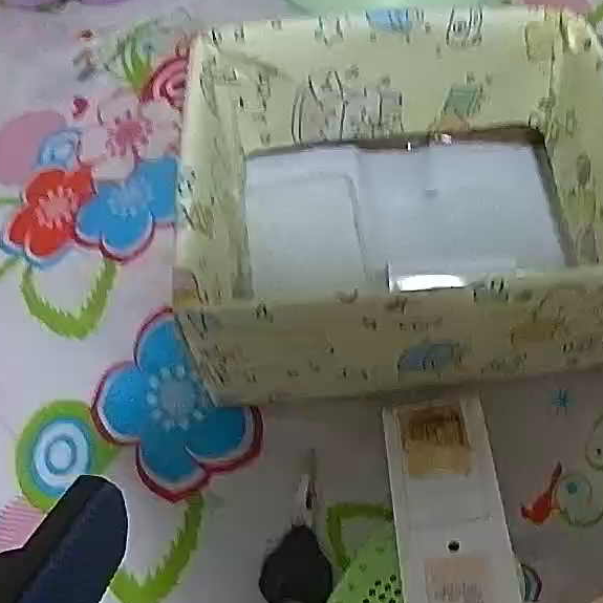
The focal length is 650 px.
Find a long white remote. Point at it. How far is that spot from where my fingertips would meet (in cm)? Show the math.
Where the fingertips would meet: at (381, 467), depth ≈ 13.1 cm
Long white remote: at (459, 574), depth ≈ 22.6 cm
Forward = object depth - fingertip depth = 22.6 - 13.1 = 9.5 cm
Right of the fingertips ≈ 2.9 cm
Down from the fingertips ≈ 6.8 cm
Straight-line distance = √(forward² + right² + down²) = √(9.5² + 2.9² + 6.8²) = 12.0 cm
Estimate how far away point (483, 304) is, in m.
0.224
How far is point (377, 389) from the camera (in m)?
0.287
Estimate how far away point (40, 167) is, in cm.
36.1
